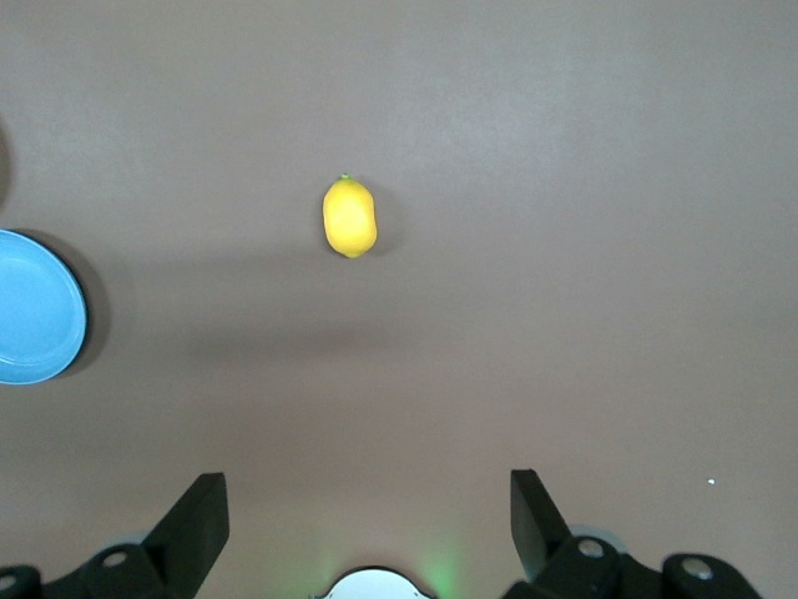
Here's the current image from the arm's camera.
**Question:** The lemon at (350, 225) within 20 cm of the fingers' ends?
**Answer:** No.

